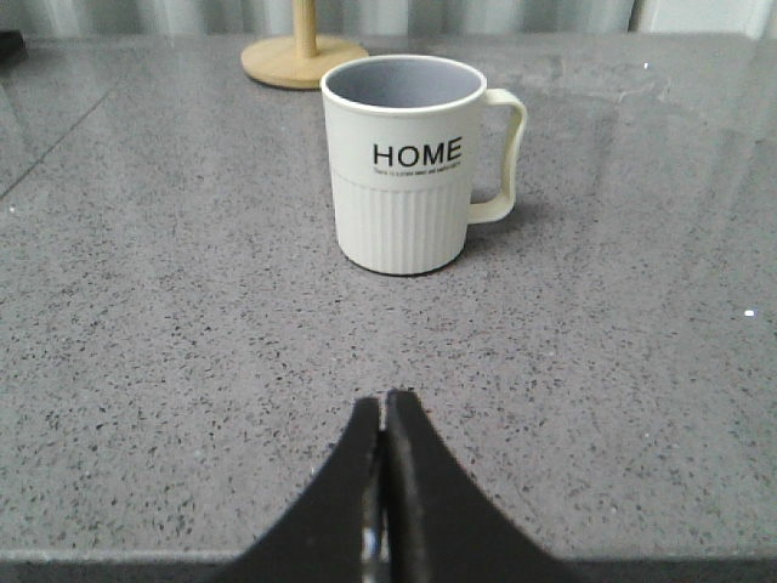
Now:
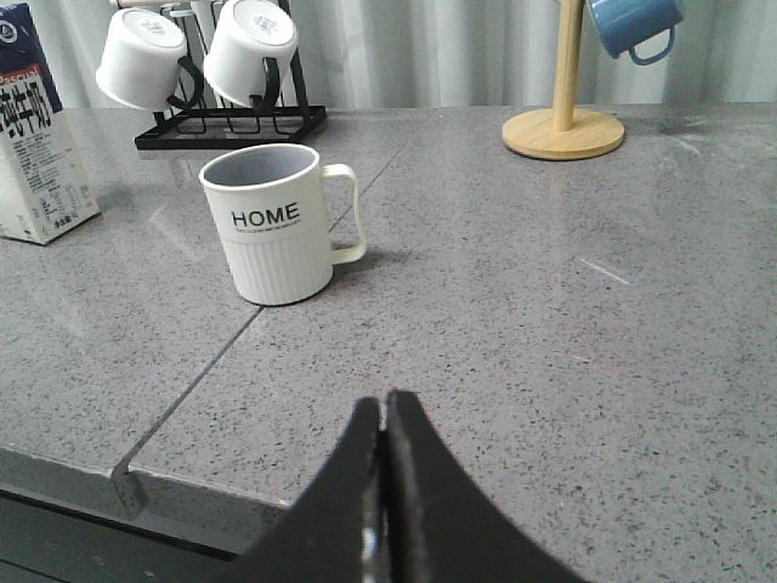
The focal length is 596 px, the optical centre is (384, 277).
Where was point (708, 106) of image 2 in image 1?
[449, 36]
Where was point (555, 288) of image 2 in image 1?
[304, 224]
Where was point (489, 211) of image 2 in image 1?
[230, 146]
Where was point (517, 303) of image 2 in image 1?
[262, 244]
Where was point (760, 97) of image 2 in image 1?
[493, 29]
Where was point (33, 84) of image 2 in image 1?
out of view
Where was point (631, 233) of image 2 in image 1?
hidden
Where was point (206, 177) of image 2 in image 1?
out of view
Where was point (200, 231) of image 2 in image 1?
out of view
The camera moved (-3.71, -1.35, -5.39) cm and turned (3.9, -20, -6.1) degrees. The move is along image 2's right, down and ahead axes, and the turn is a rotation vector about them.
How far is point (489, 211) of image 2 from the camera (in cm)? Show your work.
Match in image 1: (230, 146)
Lens distortion: small
Without the rotation = (230, 146) rotated by (-3.9, 20, 6.1) degrees = (454, 187)
Parallax in x = 454 - 489 = -35 px
Pixels from centre = 454 - 384 = 70 px
Depth = (focal length * move right - pixels from centre * move ahead) / parallax = (596 * (-3.71) - 70 * (-5.39)) / (-35) = (-2211.16 - (-377.3)) / (-35) = -1833.86 / (-35) = 52.4 cm
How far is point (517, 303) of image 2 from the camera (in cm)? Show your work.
Match in image 1: (262, 244)
Lens distortion: small
Without the rotation = (262, 244) rotated by (-3.9, 20, 6.1) degrees = (474, 284)
Parallax in x = 474 - 517 = -43 px
Pixels from centre = 474 - 384 = 90 px
Depth = (focal length * move right - pixels from centre * move ahead) / parallax = (596 * (-3.71) - 90 * (-5.39)) / (-43) = (-2211.16 - (-485.1)) / (-43) = -1726.06 / (-43) = 40.1 cm
